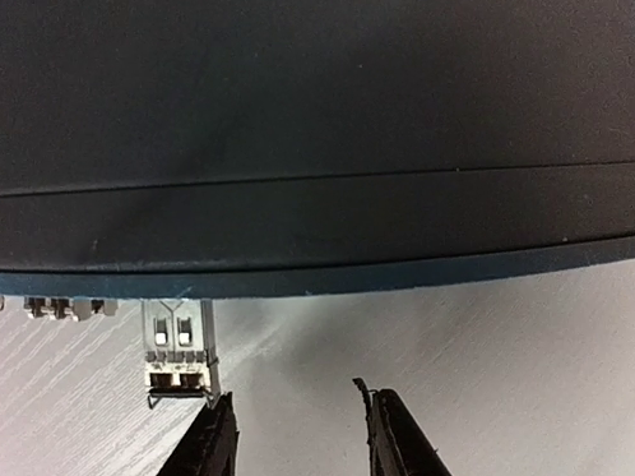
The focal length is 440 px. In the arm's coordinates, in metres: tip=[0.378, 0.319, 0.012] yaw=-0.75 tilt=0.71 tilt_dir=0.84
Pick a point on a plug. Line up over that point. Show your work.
Plug: at (181, 347)
Spot straight below the gripper: (301, 400)
Offset right in the image: about -0.023 m
Offset up in the image: about 0.018 m
Image right, in the arm's axes = (cos(yaw), sin(yaw)) = (cos(-0.75), sin(-0.75)) = (0.732, -0.682)
Image up, in the arm's axes = (-sin(yaw), cos(yaw)) = (0.682, 0.732)
Move = offset right * image right + offset up * image up = -0.023 * (0.732, -0.682) + 0.018 * (0.682, 0.732) = (-0.005, 0.029) m
Target = tip + move = (0.378, 0.319) + (-0.005, 0.029) = (0.373, 0.348) m
Distance to move = sqrt((-0.005)^2 + 0.029^2) = 0.029 m
Lined up to begin with (within 0.02 m)? 0.029 >= 0.02, so no
